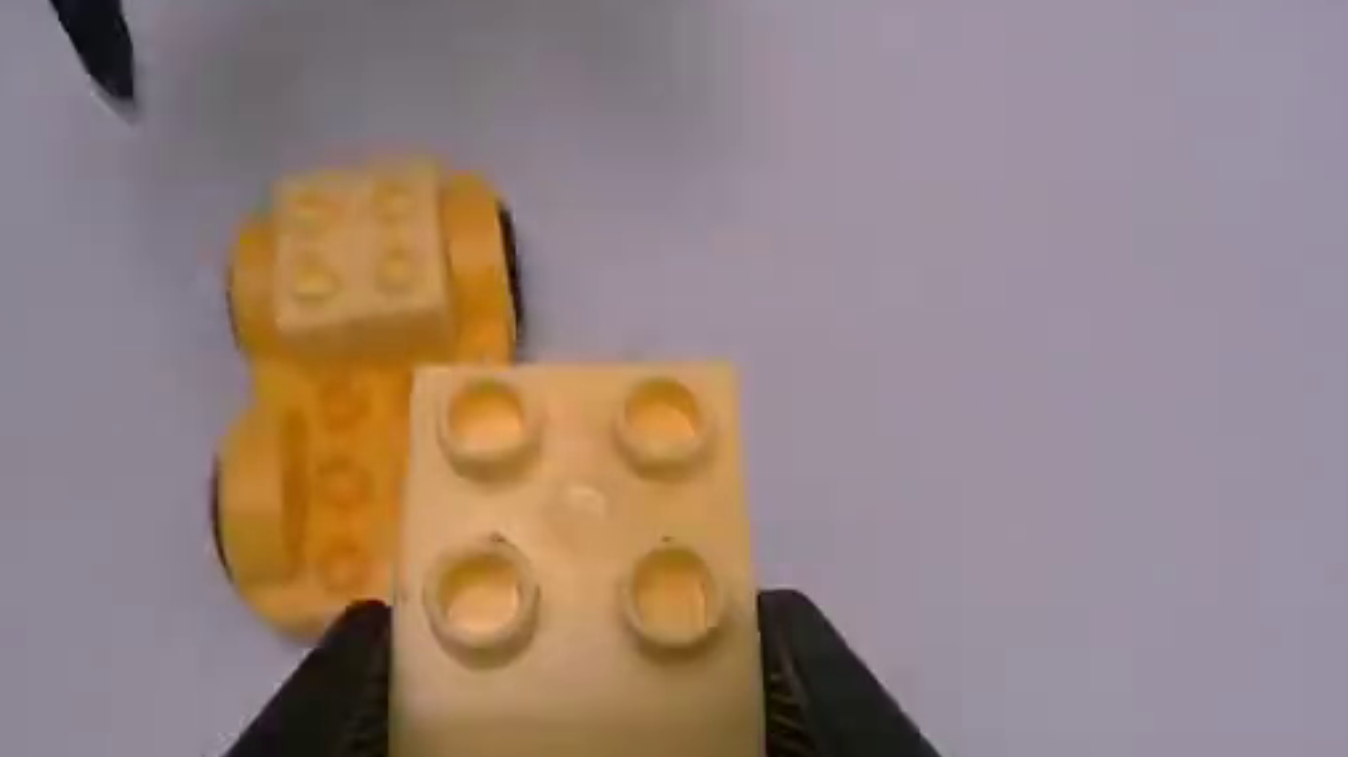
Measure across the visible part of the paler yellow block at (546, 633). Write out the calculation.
True size ≈ 3.0 cm
Edges: (394, 633), (756, 633)
Size in the image = 756 − 394 = 362 px
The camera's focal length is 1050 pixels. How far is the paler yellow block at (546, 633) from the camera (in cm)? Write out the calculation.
Distance from the camera = focal length × true size ÷ size in the image = 1050 × 3.0 ÷ 362 = 8.7 cm
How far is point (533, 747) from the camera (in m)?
0.085
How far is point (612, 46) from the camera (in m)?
0.281
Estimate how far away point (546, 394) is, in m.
0.101
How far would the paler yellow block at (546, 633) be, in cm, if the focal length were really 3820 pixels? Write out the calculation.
Distance from the camera = focal length × true size ÷ size in the image = 3820 × 3.0 ÷ 362 = 31.7 cm
